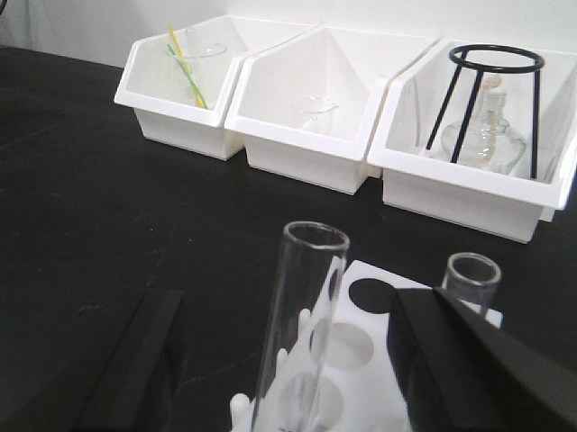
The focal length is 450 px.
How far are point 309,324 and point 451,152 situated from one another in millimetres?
360

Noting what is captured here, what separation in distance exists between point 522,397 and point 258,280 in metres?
0.289

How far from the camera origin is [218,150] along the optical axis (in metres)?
0.514

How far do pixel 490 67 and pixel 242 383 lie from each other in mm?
320

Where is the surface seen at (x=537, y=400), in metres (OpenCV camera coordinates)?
(0.036, 0.029, 0.065)

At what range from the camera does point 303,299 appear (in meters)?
0.117

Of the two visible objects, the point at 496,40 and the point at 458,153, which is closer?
the point at 458,153

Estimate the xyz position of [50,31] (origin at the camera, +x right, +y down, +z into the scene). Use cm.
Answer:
(-47.0, -34.0, 89.1)

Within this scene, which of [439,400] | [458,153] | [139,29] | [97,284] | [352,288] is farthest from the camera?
[139,29]

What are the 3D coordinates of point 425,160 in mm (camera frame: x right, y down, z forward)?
(116, -35, 379)

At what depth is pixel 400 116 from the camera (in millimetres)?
419

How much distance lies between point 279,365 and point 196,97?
498 millimetres

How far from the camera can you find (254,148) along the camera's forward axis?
18.92 inches

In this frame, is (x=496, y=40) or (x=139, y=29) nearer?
(x=496, y=40)

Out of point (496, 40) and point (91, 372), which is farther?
point (496, 40)

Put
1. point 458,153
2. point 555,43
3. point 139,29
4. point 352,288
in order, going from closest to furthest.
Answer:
point 352,288
point 458,153
point 555,43
point 139,29

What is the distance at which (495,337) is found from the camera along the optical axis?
3.37 inches

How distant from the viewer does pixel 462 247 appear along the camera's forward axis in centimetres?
38.4

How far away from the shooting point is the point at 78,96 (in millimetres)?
713

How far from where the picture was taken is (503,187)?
35.0 centimetres

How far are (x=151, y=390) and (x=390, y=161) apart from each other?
33.7 cm

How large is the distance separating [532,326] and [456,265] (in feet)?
0.692

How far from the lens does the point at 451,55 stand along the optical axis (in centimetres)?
42.0
